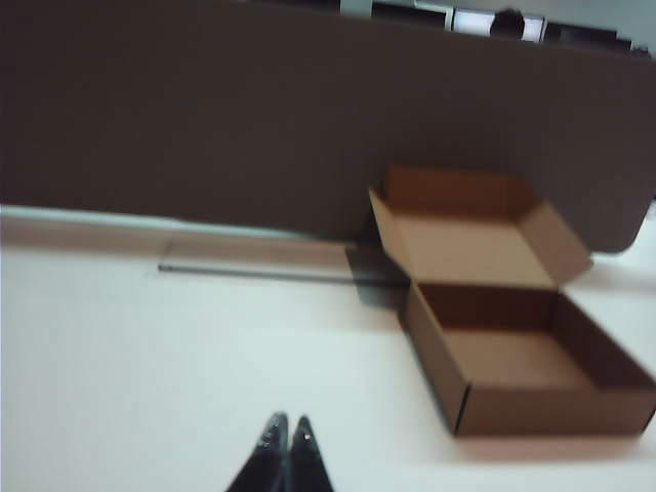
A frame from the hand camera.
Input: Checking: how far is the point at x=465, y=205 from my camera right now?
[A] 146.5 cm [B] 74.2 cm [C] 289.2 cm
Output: B
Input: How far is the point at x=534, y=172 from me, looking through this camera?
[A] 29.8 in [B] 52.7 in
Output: A
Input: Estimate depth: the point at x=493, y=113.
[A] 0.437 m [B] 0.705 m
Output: B
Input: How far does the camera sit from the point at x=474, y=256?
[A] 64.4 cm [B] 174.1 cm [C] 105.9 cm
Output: A
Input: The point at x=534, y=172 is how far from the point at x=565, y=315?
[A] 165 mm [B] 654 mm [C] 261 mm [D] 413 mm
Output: C
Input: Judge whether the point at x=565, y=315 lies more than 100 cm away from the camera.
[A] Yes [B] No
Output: B
